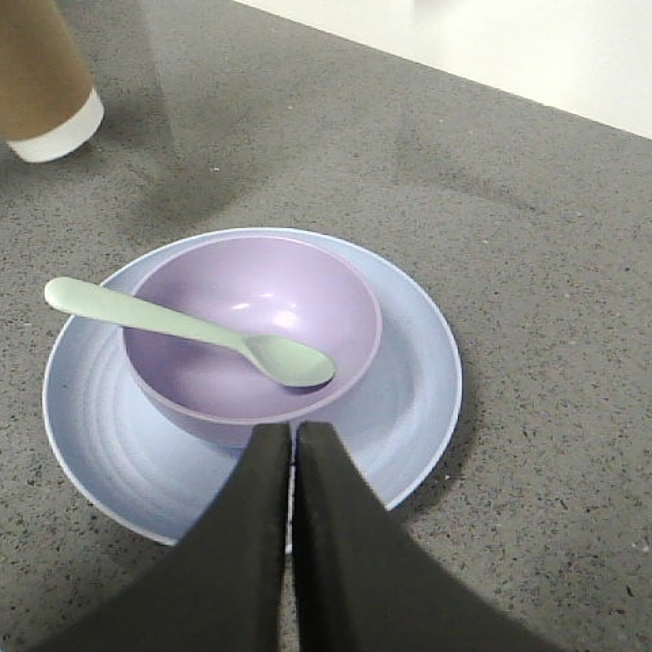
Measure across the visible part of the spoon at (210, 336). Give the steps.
True span ≈ 15.7 cm
Edge pixels: (48, 282), (331, 377)
Span in the image = √((331 − 48)² + (377 − 282)²) = 299 px
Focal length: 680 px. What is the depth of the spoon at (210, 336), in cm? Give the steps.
Distance = focal length × true span ÷ span in the image = 680 × 15.7 ÷ 299 = 35.7 cm
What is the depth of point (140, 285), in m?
0.37
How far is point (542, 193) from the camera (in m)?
0.53
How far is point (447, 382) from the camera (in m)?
0.37
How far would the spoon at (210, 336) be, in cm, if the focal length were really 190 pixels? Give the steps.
Distance = focal length × true span ÷ span in the image = 190 × 15.7 ÷ 299 = 10.0 cm
